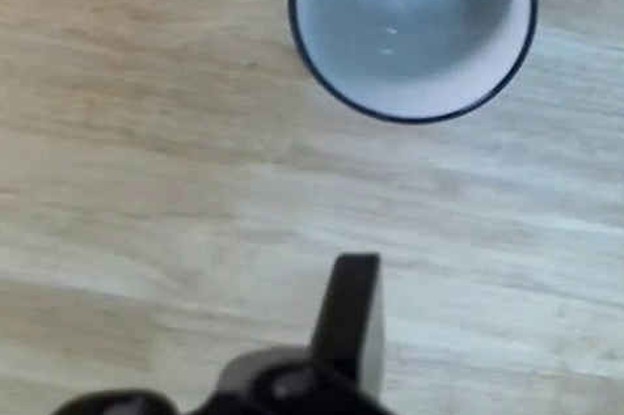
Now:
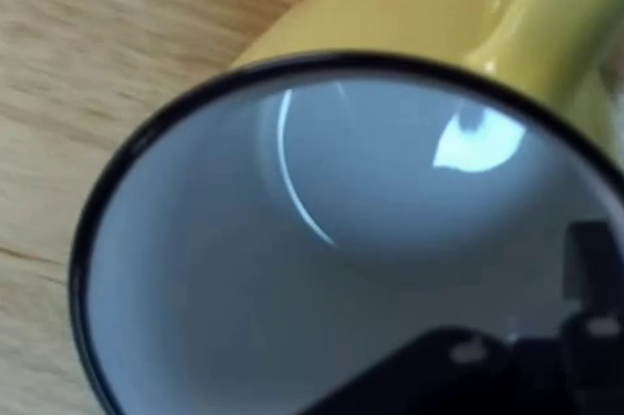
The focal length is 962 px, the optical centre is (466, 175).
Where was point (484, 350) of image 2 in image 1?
on the gripper
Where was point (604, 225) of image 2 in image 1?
on the gripper
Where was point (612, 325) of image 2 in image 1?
on the gripper
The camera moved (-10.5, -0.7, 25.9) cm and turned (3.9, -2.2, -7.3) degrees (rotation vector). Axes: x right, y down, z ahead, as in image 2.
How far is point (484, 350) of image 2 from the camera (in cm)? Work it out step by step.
In image 1: it moves with the camera, so can't triangulate
Depth ≈ 12.0 cm
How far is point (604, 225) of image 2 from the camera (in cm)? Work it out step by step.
In image 1: it moves with the camera, so can't triangulate
Depth ≈ 16.1 cm
